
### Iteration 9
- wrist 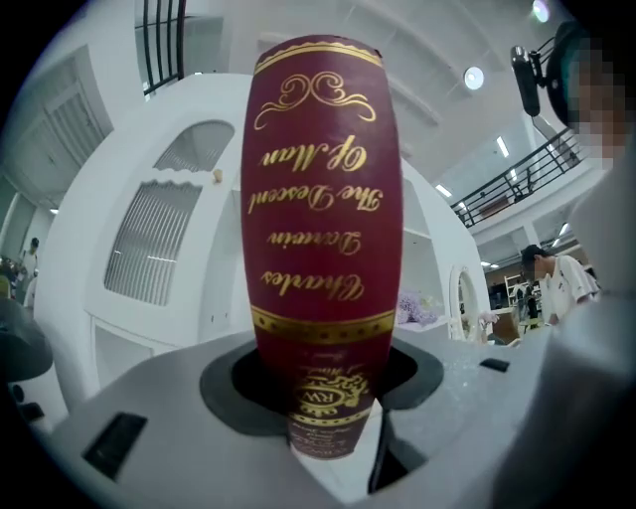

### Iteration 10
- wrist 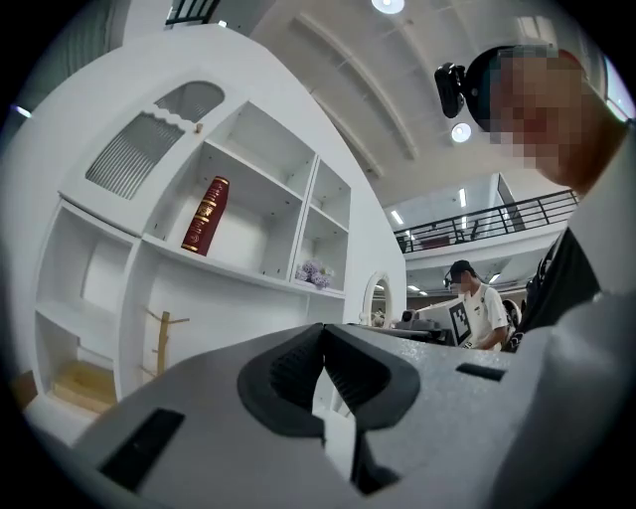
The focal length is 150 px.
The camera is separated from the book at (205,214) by 32 centimetres.
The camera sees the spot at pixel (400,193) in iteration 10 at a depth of 485 centimetres.
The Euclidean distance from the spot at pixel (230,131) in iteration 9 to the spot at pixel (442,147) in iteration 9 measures 577 centimetres.
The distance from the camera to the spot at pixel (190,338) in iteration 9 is 17 centimetres.
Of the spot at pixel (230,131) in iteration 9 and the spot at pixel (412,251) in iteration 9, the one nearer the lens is the spot at pixel (230,131) in iteration 9.
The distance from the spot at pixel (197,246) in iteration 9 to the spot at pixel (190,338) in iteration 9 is 15 centimetres.
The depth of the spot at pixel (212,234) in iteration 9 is 24 centimetres.
